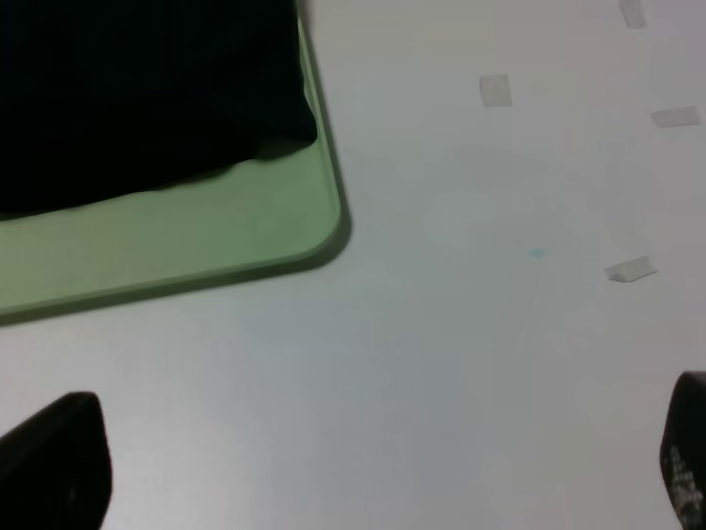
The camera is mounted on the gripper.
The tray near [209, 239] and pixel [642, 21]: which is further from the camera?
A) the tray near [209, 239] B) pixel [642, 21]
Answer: B
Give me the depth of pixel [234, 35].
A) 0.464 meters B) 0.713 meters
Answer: A
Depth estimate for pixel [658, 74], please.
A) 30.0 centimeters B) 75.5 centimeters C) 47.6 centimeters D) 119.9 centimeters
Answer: C
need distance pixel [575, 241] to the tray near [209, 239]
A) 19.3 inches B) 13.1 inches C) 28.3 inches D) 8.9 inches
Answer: D
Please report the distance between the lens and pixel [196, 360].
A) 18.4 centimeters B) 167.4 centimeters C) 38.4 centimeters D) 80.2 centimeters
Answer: C
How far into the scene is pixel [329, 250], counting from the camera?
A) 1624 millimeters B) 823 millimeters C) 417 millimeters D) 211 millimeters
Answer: C
